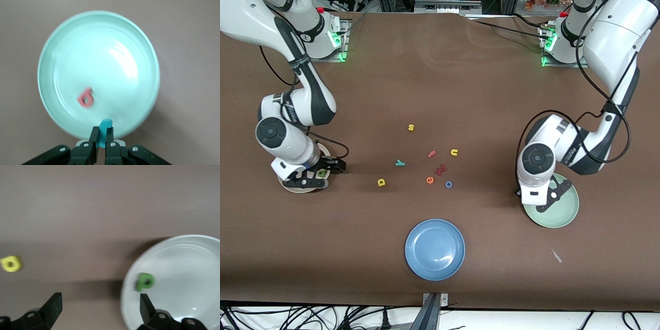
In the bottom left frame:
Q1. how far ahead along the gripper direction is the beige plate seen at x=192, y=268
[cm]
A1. Estimated 5 cm.

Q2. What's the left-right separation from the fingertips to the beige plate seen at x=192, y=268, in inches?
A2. My estimate is 6 in right.

